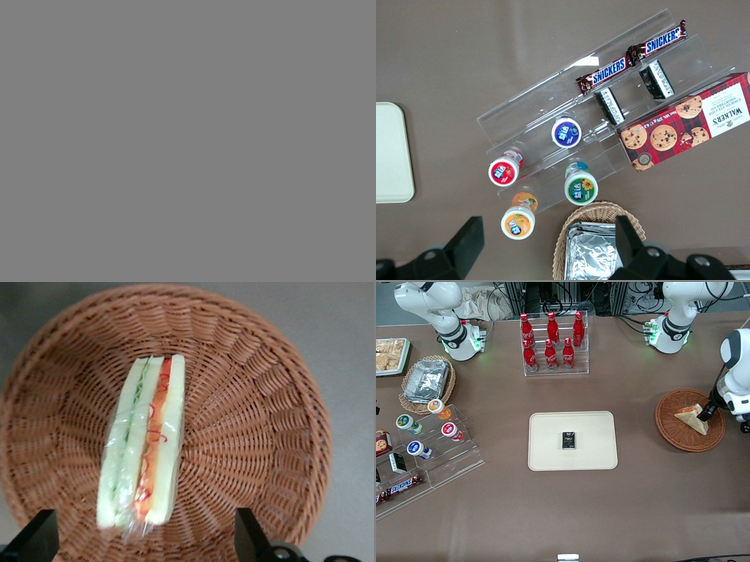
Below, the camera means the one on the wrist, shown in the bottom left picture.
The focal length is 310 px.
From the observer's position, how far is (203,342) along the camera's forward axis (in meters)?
0.278

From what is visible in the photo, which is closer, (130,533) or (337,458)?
(130,533)

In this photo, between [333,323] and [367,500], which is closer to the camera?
[333,323]

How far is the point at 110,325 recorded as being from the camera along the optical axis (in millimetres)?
257

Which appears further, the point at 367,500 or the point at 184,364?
the point at 367,500

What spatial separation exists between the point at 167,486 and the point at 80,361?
15.0 centimetres

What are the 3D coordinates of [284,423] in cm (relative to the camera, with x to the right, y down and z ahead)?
(8.9, 0.1, 28.0)

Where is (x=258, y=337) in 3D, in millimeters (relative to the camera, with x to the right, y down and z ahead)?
(57, -68, 244)

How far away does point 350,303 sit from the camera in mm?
283

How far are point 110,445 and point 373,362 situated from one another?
0.839 feet

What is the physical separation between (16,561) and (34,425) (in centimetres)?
19.7

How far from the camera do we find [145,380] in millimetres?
254

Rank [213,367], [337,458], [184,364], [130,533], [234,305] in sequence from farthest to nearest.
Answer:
[337,458]
[213,367]
[184,364]
[234,305]
[130,533]

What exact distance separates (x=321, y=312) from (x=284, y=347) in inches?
3.17

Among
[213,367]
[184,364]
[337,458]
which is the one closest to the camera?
[184,364]

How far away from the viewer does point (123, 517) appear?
195 mm

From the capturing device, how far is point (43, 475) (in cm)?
30.0

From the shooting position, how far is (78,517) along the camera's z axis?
1.047ft

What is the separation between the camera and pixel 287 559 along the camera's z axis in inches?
4.16

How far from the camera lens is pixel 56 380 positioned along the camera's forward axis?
27.5 centimetres

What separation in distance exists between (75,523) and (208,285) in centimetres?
27.1

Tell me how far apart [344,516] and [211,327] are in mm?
238

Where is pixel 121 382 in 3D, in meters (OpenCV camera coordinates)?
(-0.062, -0.038, 0.289)
